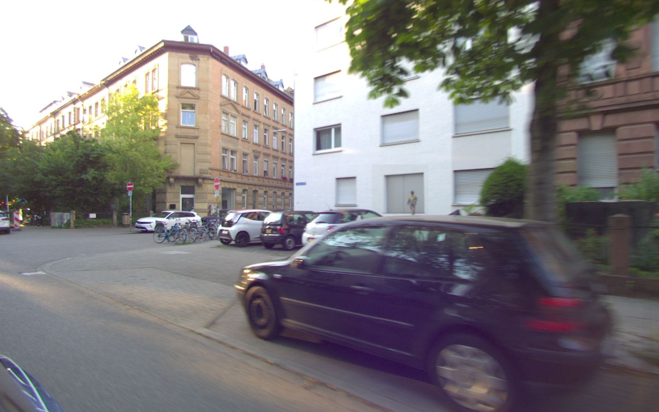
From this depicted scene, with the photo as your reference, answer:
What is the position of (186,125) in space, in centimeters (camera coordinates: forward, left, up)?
(3186, 1243, 679)

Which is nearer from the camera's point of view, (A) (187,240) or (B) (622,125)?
(B) (622,125)

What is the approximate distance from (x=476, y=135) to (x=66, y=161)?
28114 millimetres

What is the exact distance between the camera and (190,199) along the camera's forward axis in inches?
1261

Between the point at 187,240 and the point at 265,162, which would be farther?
the point at 265,162

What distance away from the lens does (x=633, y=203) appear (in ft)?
25.0

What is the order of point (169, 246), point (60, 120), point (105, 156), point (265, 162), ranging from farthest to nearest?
point (60, 120), point (265, 162), point (105, 156), point (169, 246)

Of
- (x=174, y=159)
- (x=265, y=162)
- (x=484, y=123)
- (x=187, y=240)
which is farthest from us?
(x=265, y=162)

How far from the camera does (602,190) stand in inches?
463

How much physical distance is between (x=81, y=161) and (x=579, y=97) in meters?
29.0

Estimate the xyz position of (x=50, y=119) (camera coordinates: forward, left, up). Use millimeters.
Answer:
(55560, 42561, 12897)

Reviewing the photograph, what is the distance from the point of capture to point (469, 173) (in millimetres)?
14813

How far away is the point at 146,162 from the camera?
26.9 meters

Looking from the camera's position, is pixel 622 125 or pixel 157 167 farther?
pixel 157 167

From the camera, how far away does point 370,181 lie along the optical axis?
17.7 meters

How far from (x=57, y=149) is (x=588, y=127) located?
3461 centimetres

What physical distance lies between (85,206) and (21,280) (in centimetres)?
2213

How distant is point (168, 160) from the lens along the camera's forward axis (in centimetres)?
2897

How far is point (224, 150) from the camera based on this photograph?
116 ft

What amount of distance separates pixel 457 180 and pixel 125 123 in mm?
24801

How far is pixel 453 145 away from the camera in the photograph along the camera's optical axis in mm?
15089

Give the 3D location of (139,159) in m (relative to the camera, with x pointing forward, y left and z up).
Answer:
(26.21, 13.67, 3.26)

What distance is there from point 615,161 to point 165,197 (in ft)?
99.1
